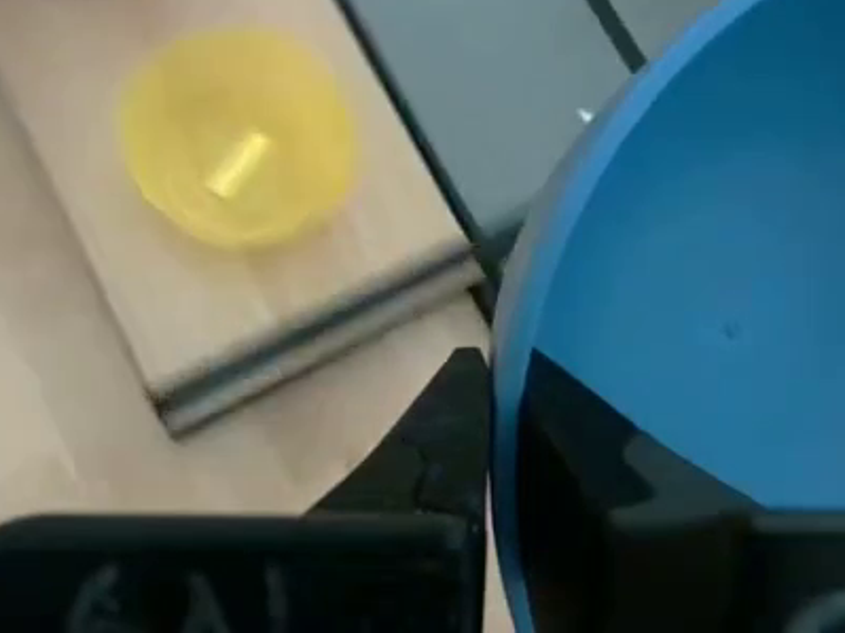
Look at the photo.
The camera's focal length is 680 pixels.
Sliding the blue bowl at <801, 280> over to the yellow bowl at <236, 117> would move it in the image in this vertical direction: up.
To place the blue bowl at <801, 280> at the yellow bowl at <236, 117>, the robot would have to move it horizontally to the left in the image.
Camera depth of the yellow bowl at <236, 117> relative to the blue bowl at <801, 280>: farther.
